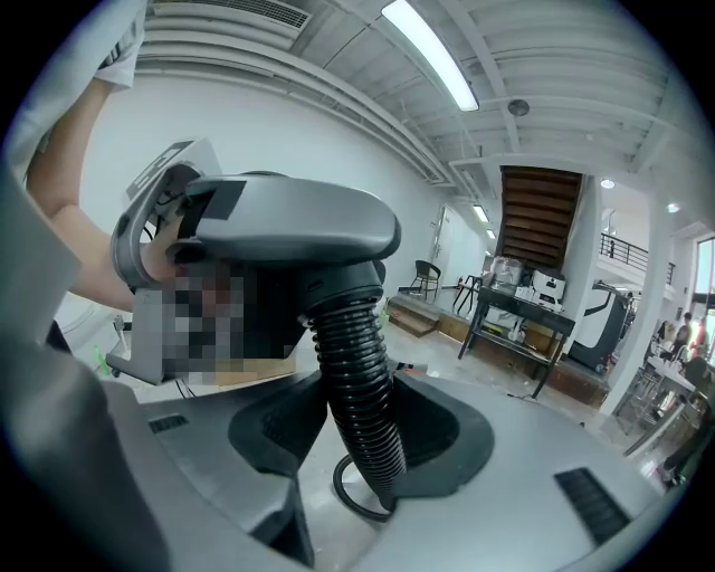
Q1. In this picture, how far from the camera is the ribbed hose at (x=359, y=369)?
A1. Roughly 0.08 metres.

Q2. Any idea how far the point at (x=456, y=142) is from the point at (x=429, y=276)?
A2. Roughly 2.31 metres.

Q3. Guess how far the point at (x=429, y=276) is from the lens.
A3. Roughly 3.06 metres.

